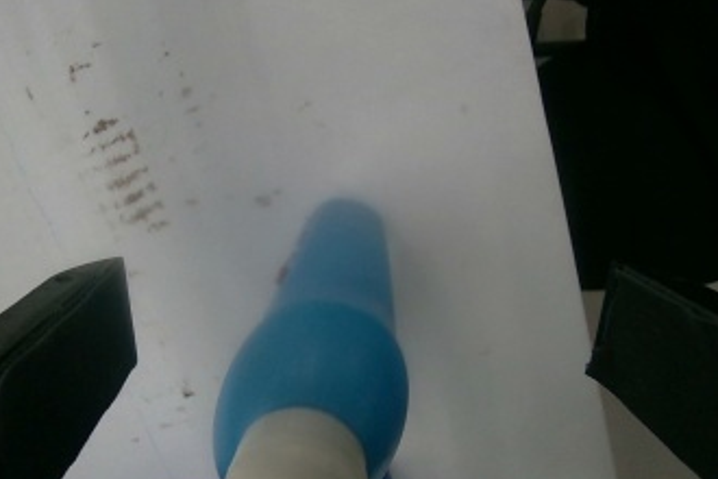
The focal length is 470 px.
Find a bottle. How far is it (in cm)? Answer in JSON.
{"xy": [314, 392], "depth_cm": 11.3}
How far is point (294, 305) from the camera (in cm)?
13.2
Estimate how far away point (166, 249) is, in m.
0.293
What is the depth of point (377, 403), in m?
0.118
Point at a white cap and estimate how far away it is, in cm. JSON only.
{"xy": [299, 460], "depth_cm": 9.7}
